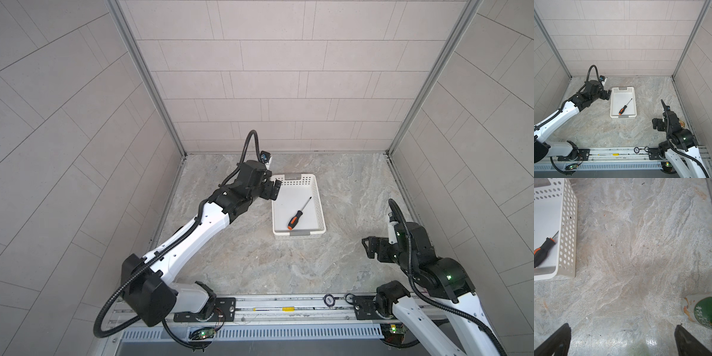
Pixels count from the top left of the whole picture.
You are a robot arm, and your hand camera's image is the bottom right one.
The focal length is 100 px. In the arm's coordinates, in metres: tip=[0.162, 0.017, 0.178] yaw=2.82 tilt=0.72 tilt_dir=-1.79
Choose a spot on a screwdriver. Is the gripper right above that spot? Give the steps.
Screwdriver: at (540, 253)
Spot straight below the gripper: (631, 309)
Offset right in the picture ≈ -0.270 m
Offset up in the picture ≈ 0.152 m
Picture right, in the arm's axes = (cos(yaw), sin(yaw)) = (cos(2.82), sin(2.82)) = (-0.949, 0.316)
Picture up, in the arm's axes = (-sin(yaw), cos(yaw)) = (-0.316, -0.949)
Move = offset right × picture right + offset up × picture up = -0.270 × (-0.949, 0.316) + 0.152 × (-0.316, -0.949) = (0.208, -0.230) m
Goal = tip + move = (0.162, 0.017) + (0.208, -0.230) = (0.370, -0.213) m
Length of the move = √(0.208² + (-0.230)²) = 0.310 m
Lined up (within 0.02 m)? 0.310 ≥ 0.02, so no
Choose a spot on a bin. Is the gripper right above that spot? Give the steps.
Bin: at (567, 231)
Spot straight below the gripper: (631, 309)
Offset right in the picture ≈ -0.168 m
Offset up in the picture ≈ 0.191 m
Picture right, in the arm's axes = (cos(yaw), sin(yaw)) = (cos(2.82), sin(2.82)) = (-0.949, 0.316)
Picture up, in the arm's axes = (-sin(yaw), cos(yaw)) = (-0.316, -0.949)
Move = offset right × picture right + offset up × picture up = -0.168 × (-0.949, 0.316) + 0.191 × (-0.316, -0.949) = (0.099, -0.234) m
Goal = tip + move = (0.162, 0.017) + (0.099, -0.234) = (0.261, -0.217) m
Length of the move = √(0.099² + (-0.234)²) = 0.254 m
Lined up (within 0.02 m)? 0.254 ≥ 0.02, so no
